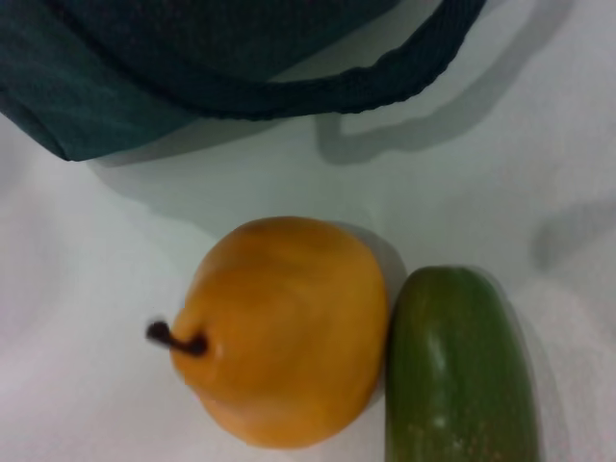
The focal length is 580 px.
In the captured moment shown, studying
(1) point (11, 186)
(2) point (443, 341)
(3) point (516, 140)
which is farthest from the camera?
(1) point (11, 186)

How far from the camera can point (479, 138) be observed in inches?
8.52

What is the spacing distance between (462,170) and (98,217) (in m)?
0.15

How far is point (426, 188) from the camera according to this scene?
0.22 m

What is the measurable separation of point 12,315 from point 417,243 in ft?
0.57

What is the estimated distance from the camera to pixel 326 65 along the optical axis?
237mm

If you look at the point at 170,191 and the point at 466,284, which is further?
the point at 170,191

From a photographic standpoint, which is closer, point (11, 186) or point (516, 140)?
point (516, 140)

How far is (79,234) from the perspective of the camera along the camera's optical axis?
25.2 cm

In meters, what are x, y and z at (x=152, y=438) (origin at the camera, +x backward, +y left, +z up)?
(-0.227, 0.063, -0.080)

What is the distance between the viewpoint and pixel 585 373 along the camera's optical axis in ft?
0.64

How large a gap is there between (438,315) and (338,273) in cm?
3.3

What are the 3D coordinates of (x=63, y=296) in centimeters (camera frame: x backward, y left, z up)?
(-24.8, 10.6, -2.7)

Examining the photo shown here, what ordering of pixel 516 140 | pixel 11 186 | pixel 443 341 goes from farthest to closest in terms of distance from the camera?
pixel 11 186 > pixel 516 140 > pixel 443 341

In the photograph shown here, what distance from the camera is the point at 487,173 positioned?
213mm

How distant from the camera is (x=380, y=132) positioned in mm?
226

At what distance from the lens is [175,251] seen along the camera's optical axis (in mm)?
239

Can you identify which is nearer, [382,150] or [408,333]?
[408,333]

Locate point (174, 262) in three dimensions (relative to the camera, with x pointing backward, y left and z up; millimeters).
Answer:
(-239, 57, -12)

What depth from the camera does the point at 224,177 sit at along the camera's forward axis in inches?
9.47

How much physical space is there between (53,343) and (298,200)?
119 mm

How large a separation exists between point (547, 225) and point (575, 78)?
5.5 cm

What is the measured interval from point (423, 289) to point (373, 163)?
61 mm
